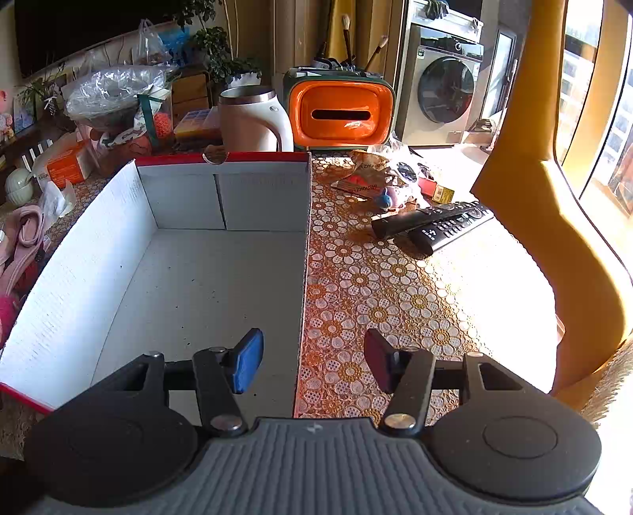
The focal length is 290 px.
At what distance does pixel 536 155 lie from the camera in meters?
0.562

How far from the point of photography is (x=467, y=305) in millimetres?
293

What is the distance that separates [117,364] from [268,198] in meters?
0.239

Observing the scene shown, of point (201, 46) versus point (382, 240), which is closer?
point (382, 240)

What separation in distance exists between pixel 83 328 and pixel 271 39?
70.87 inches

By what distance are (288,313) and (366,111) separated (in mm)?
372

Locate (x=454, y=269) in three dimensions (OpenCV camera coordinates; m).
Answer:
(0.170, 0.007, 0.328)

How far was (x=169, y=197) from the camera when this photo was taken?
0.320 meters

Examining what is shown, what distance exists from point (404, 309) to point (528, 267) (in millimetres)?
215

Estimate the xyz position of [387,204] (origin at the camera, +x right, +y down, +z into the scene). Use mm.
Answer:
(98, -78, 374)

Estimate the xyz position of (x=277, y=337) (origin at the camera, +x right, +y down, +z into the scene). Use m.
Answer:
(-0.032, 0.066, 0.261)

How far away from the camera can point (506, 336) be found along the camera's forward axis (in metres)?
0.265

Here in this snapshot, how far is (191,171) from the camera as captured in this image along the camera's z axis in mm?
295

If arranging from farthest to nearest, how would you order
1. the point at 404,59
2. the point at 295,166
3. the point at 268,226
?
the point at 404,59, the point at 268,226, the point at 295,166

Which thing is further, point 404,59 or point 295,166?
point 404,59

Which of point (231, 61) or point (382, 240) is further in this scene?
point (231, 61)

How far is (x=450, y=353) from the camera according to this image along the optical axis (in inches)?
10.01

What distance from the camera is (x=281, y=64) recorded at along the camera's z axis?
1433 mm

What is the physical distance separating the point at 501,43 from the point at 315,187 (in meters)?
2.345

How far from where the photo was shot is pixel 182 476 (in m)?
0.038

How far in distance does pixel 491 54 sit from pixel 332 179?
215.6cm

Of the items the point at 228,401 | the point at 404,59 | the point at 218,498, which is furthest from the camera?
the point at 404,59

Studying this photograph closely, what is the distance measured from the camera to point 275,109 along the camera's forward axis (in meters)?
0.377
